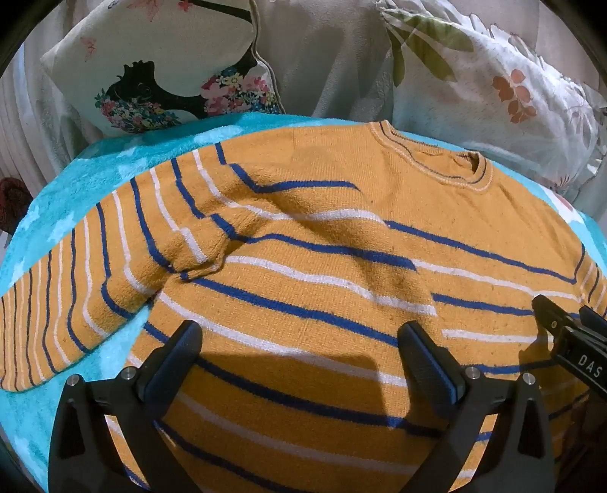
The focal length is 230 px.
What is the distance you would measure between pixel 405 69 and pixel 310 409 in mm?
325

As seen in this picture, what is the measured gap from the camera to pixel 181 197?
0.15m

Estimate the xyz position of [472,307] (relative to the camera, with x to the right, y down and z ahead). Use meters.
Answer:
(0.103, 0.032, 0.109)

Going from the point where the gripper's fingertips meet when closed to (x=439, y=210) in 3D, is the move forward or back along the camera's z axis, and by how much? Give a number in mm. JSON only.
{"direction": "forward", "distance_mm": 23}

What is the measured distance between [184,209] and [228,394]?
0.12 m

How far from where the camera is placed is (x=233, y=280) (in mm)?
117

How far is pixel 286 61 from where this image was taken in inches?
9.49

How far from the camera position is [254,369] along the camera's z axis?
0.09m

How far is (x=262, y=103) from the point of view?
263 mm

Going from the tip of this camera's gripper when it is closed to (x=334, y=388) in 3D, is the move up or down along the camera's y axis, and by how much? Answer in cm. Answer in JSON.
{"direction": "down", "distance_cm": 2.1}

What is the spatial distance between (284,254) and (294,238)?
1.3 centimetres

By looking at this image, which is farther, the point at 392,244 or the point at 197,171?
the point at 197,171

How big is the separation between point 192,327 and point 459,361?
0.13 meters

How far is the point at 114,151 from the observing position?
0.806 ft

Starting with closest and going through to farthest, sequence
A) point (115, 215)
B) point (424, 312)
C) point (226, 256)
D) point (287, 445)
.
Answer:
point (287, 445)
point (424, 312)
point (226, 256)
point (115, 215)

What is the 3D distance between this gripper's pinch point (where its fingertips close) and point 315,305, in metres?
0.03

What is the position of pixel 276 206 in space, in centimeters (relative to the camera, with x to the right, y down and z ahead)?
(-1.5, -3.0, 14.5)

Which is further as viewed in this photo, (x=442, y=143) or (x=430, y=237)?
(x=442, y=143)

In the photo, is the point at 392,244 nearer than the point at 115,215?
Yes

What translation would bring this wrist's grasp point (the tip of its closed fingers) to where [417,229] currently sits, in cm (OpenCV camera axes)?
(7.7, -5.0, 0.9)

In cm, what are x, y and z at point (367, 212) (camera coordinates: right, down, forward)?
(3.6, -2.2, 12.1)

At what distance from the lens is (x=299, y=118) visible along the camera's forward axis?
0.844 feet

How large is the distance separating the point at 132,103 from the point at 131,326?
282 millimetres

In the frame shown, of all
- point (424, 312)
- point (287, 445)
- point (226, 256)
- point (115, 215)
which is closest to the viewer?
point (287, 445)

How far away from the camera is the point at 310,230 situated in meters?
0.14

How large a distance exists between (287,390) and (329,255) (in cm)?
7.2

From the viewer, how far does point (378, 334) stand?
0.327 feet
